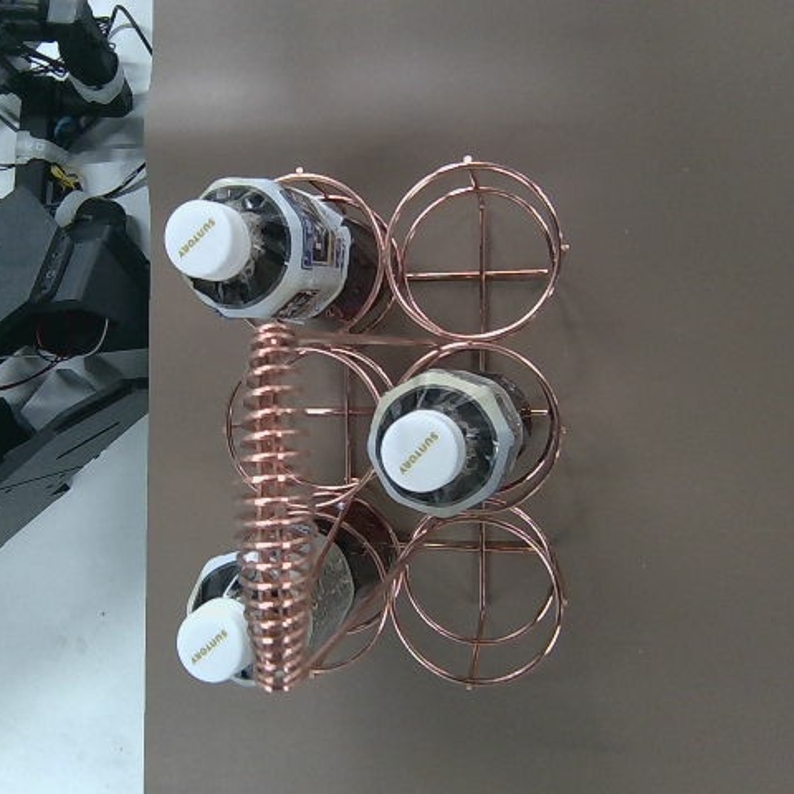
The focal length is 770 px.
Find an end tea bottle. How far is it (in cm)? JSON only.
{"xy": [449, 430], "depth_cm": 28.0}
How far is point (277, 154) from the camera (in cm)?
50.6
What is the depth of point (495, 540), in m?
0.49
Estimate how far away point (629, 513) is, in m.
0.48
